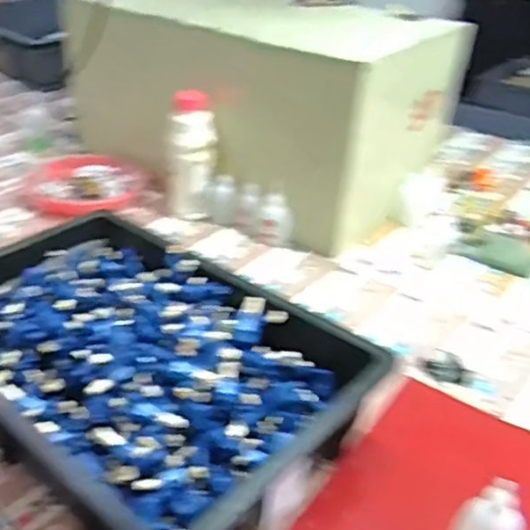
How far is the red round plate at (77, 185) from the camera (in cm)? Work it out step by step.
Edges: (24, 194), (145, 174)
Real size ≈ 20.6 cm
Size in pixels = √((145 - 24)² + (194 - 174)²) = 123 px
Focal length ≈ 640 px
Depth = focal length · real size / size in pixels = 640 · 20.6 / 123 = 107.2 cm
